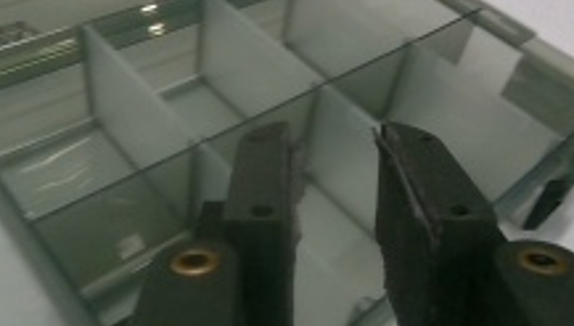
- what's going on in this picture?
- a robot gripper with two open jaws is held over a clear box split into compartments by see-through dividers.
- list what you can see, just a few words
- gripper jaws, clear divided box
- please estimate depth for pixel <495, 176>
- ~207 millimetres.
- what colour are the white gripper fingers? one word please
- black
